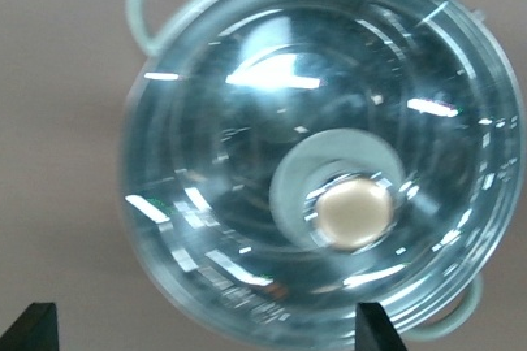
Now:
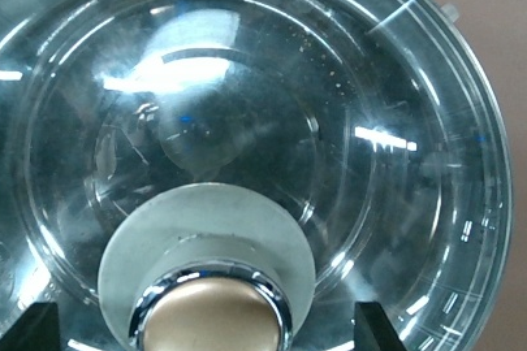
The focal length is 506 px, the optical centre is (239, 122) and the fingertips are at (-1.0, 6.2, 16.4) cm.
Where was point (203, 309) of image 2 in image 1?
[349, 195]
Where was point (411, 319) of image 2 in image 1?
[453, 232]
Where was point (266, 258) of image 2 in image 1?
[377, 170]
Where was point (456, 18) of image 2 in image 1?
[483, 19]
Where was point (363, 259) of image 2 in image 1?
[421, 190]
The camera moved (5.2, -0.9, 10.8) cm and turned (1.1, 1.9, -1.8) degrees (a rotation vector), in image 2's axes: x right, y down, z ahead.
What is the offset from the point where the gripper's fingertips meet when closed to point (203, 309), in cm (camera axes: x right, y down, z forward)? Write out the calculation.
Same point in image 1: (349, 195)
Lens distortion: small
With the camera's turn undone = (349, 195) rotated by (-1.1, -1.9, 1.8) degrees = (329, 208)
Disparity in x = 329 − 203 = 126 px
Pixels from centre = 329 − 239 = 90 px
Depth = (focal length × move right − pixels from centre × move ahead) ÷ disparity = (506 × 5.2 − 90 × 10.8) ÷ 126 = (2631.2 − 972) ÷ 126 = 1659.2 ÷ 126 = 13.2 cm
Right of the camera = (x − centre x) × depth ÷ focal length = (203 − 239) × 13.2 ÷ 506 = -0.9 cm
Down from the camera = (y − centre y) × depth ÷ focal length = (309 − 122) × 13.2 ÷ 506 = 4.9 cm
Offset = (right, down, depth) − fingertips = (-0.9, 4.9, 13.2) − (-1.0, 6.2, 16.4) = (0.1, -1.3, -3.2) cm
Would the fingertips close on that exact spot? maybe
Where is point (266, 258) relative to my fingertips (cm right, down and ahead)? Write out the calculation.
Same point in image 1: (377, 170)
Lens distortion: small
With the camera's turn undone = (377, 170) rotated by (-1.1, -1.9, 1.8) degrees = (358, 183)
Disparity in x = 358 − 266 = 92 px
Pixels from centre = 358 − 239 = 119 px
Depth = (focal length × move right − pixels from centre × move ahead) ÷ disparity = (506 × 5.2 − 119 × 10.8) ÷ 92 = (2631.2 − 1285.2) ÷ 92 = 1346 ÷ 92 = 14.6 cm
Right of the camera = (x − centre x) × depth ÷ focal length = (266 − 239) × 14.6 ÷ 506 = 0.8 cm
Down from the camera = (y − centre y) × depth ÷ focal length = (258 − 122) × 14.6 ÷ 506 = 3.9 cm
Offset = (right, down, depth) − fingertips = (0.8, 3.9, 14.6) − (-1.0, 6.2, 16.4) = (1.8, -2.3, -1.8) cm
Would the fingertips close on that exact spot? no
